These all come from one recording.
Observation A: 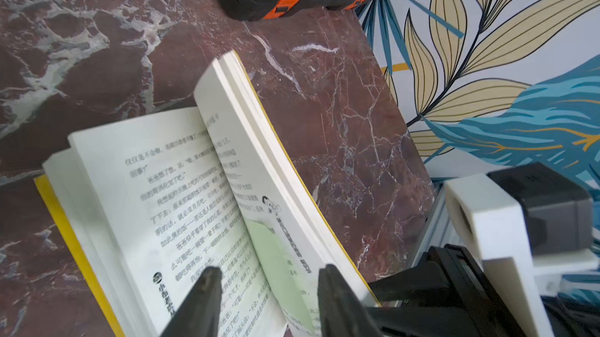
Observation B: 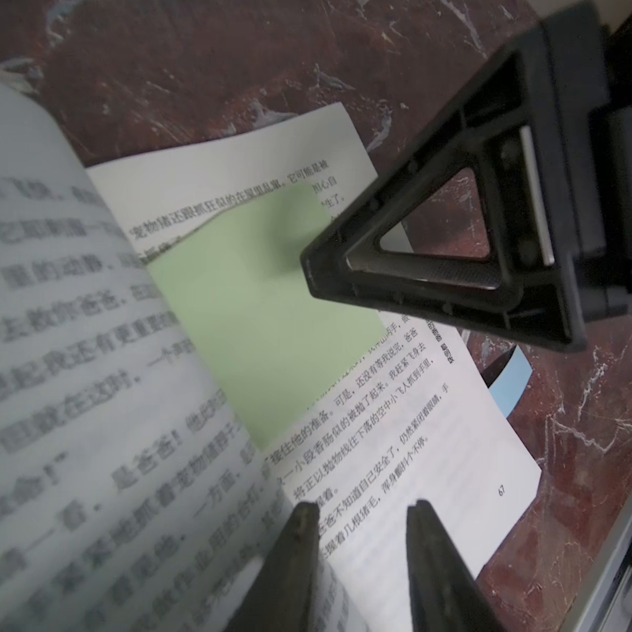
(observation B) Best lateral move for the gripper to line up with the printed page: left.
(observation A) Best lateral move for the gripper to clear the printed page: right.
